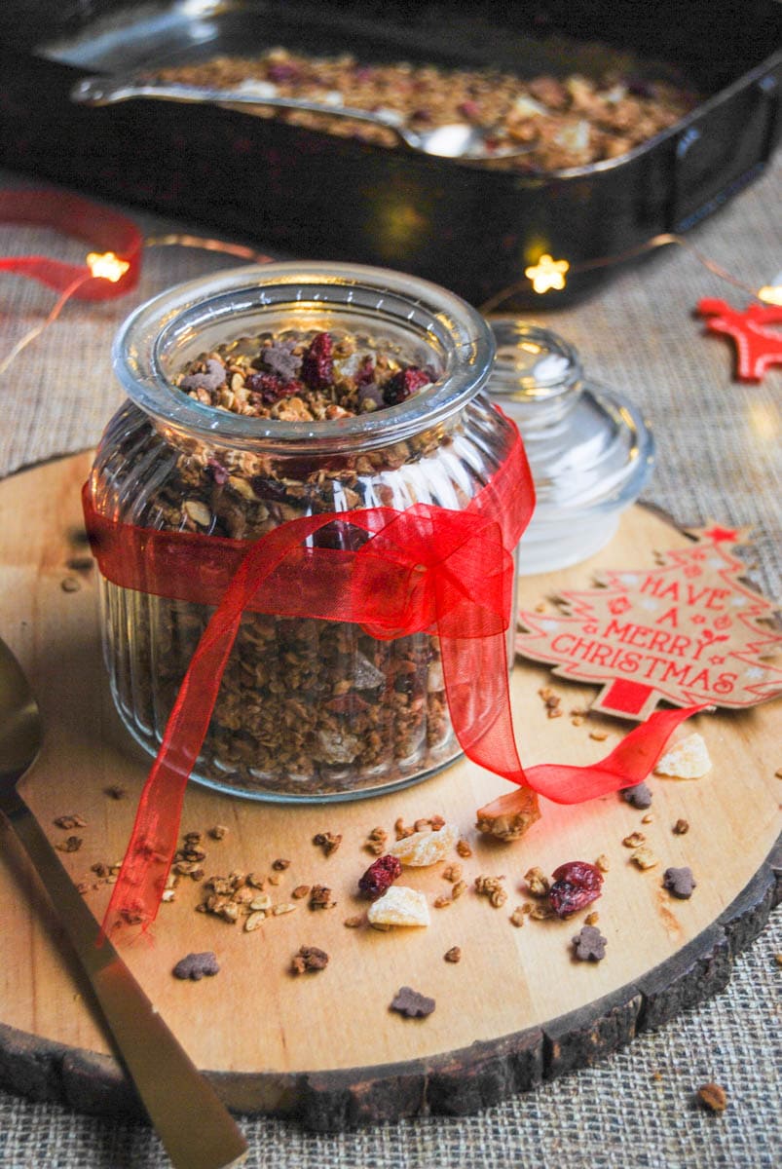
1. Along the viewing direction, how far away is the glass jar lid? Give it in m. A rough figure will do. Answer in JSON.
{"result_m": 0.57}
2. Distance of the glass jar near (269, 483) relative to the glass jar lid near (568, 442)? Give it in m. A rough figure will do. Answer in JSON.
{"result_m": 0.14}
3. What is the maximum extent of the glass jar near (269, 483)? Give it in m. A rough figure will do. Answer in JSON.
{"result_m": 0.12}
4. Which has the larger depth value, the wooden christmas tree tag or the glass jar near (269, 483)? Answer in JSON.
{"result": "wooden christmas tree tag"}
